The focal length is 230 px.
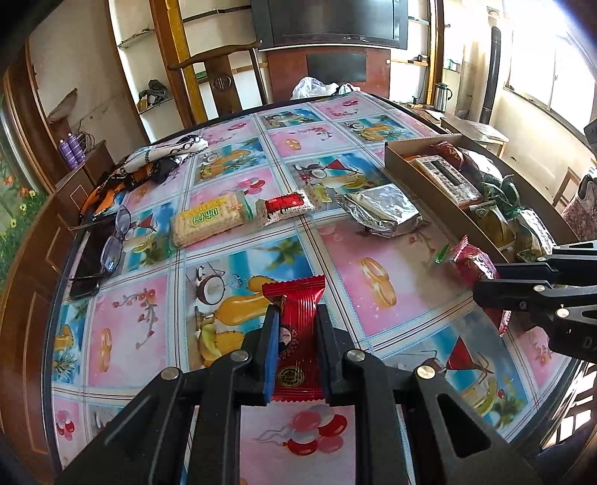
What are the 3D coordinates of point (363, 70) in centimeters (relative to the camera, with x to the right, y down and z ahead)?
(54.5, -148.2, 139.0)

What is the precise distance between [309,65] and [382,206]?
166.1cm

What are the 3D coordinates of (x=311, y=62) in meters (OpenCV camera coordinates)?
(0.104, -1.366, 1.245)

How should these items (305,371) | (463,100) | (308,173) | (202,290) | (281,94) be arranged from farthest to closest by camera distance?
1. (463,100)
2. (281,94)
3. (308,173)
4. (202,290)
5. (305,371)

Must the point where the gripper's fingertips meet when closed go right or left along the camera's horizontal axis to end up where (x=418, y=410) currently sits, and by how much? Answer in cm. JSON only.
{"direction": "right", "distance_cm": 3.9}

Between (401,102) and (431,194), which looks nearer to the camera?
(431,194)

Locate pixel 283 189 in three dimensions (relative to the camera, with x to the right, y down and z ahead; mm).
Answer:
(-19, -82, 296)

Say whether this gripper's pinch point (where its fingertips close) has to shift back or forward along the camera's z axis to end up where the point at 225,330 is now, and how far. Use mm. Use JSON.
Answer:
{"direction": "forward", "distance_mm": 54}

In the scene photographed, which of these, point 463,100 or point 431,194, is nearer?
point 431,194

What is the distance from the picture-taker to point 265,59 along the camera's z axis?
45.19 inches

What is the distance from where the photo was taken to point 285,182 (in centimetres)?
30.4

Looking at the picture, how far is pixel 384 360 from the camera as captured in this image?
15.5cm

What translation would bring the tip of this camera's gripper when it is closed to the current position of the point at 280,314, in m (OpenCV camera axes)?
(-0.008, -0.002, -0.017)

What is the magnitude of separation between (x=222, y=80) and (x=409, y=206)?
1.102m

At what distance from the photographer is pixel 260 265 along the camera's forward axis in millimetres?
224

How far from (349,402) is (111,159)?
75.74 inches

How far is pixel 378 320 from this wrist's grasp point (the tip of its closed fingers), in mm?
85

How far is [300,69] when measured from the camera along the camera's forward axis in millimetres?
1264

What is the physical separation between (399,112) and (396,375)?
57.6 centimetres

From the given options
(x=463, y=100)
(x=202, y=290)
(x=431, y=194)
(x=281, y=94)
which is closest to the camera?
(x=202, y=290)

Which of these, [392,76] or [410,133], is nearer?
[410,133]

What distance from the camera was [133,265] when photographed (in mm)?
244

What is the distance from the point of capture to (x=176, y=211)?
0.299m

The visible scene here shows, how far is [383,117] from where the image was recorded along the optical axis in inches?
17.25

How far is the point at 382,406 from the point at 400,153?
33.8cm

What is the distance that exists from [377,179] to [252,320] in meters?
0.243

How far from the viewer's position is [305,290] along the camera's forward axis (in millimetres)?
122
